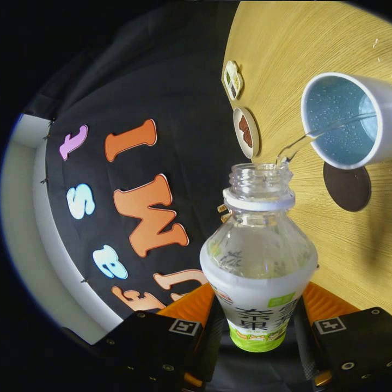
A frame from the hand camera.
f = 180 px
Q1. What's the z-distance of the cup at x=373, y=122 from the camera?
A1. 9.8 centimeters

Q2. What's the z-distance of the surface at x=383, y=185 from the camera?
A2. 11.8 centimeters

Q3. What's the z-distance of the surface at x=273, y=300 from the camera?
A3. 6.6 centimeters

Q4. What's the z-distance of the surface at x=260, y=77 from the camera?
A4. 30.2 centimeters

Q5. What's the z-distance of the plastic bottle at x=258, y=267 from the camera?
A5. 7.0 centimeters

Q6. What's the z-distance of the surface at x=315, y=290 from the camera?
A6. 8.6 centimeters

